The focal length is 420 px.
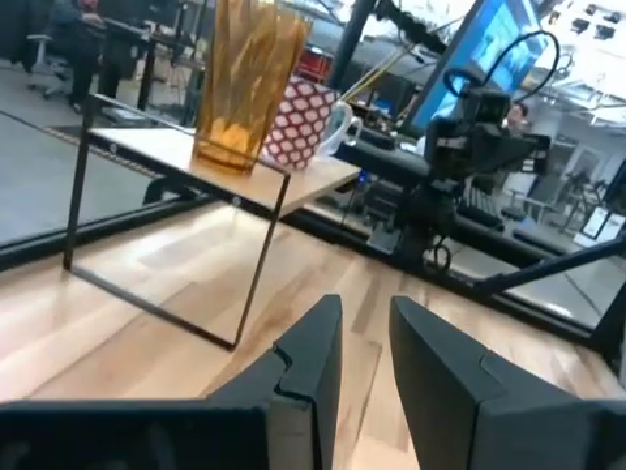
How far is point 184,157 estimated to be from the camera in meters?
0.431

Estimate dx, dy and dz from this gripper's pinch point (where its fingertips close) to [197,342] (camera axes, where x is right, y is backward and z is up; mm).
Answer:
(-131, -321, -89)

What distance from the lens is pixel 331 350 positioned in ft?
0.244

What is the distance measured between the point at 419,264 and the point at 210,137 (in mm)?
540

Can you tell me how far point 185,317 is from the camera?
0.460 meters

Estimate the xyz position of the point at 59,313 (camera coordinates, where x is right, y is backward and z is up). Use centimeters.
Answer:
(-23.9, -40.4, -7.5)

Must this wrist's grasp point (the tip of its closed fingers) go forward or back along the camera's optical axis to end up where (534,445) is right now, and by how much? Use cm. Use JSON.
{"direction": "back", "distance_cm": 6.6}

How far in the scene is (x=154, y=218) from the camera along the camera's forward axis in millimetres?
636

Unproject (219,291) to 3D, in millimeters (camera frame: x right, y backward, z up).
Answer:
(-115, -525, -70)

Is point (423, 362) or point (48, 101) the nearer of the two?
point (423, 362)

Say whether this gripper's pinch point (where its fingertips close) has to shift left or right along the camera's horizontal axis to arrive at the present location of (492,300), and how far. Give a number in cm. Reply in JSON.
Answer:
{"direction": "right", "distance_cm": 33.7}

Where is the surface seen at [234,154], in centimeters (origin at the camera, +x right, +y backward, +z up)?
(-7.8, -42.5, 8.0)

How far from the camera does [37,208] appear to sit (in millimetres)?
2051

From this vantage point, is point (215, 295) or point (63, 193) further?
point (63, 193)

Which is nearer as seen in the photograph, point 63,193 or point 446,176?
point 446,176

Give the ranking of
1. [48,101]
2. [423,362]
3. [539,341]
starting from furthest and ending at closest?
[48,101]
[539,341]
[423,362]

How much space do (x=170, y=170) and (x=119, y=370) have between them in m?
0.183

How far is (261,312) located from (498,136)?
414mm

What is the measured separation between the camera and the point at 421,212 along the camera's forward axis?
0.787 m

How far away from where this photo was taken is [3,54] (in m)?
3.989

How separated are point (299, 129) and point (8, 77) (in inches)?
166.27

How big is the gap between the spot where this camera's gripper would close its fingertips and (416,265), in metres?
0.718

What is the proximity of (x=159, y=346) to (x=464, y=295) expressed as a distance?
1.836 ft

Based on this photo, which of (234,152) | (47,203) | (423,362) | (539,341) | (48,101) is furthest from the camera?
(48,101)

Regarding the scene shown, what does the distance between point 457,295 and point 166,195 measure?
53.2cm

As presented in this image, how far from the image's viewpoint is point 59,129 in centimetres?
299.5

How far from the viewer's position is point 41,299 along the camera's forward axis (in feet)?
1.353
